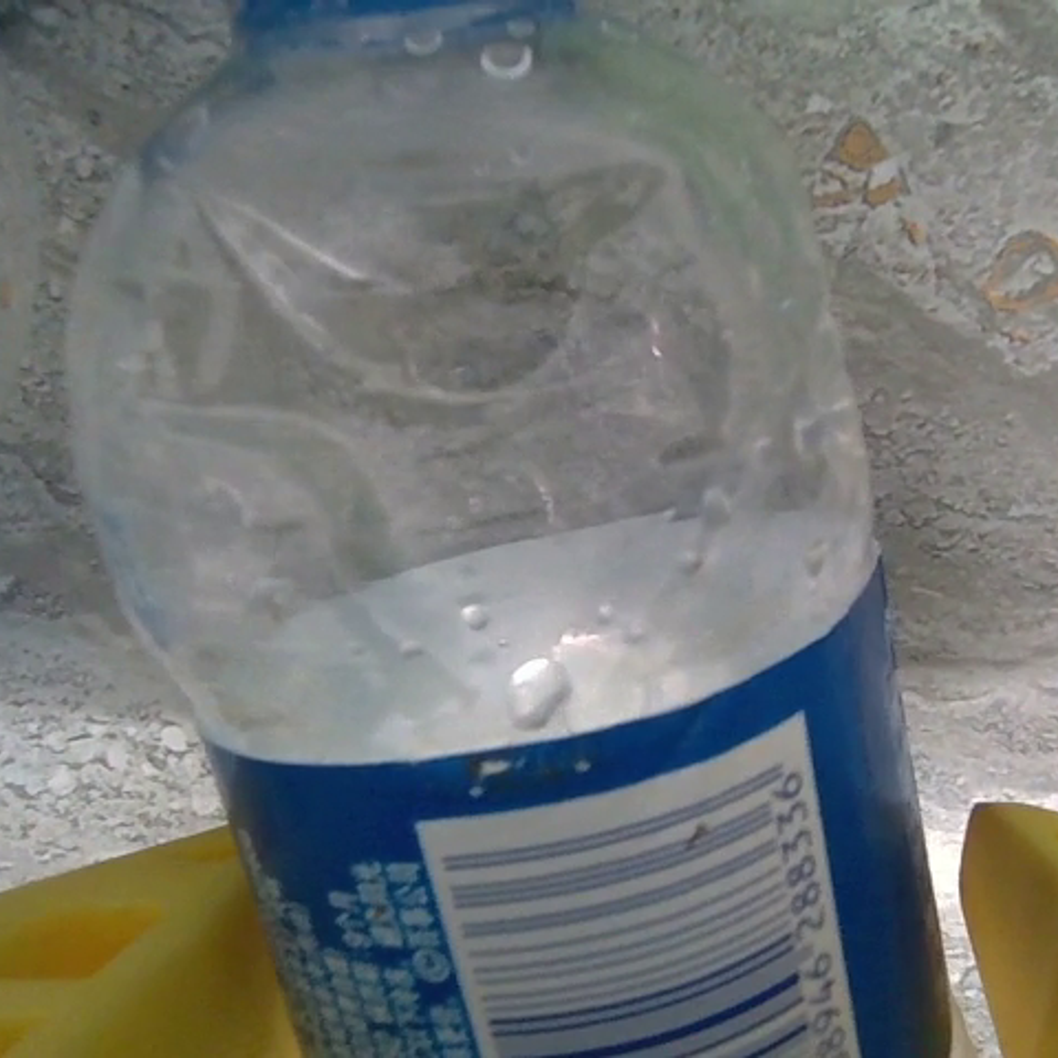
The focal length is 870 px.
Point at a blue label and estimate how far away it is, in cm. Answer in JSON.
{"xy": [695, 880], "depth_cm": 6.0}
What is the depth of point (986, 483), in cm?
10.2
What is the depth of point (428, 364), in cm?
9.4
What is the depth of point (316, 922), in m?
0.06
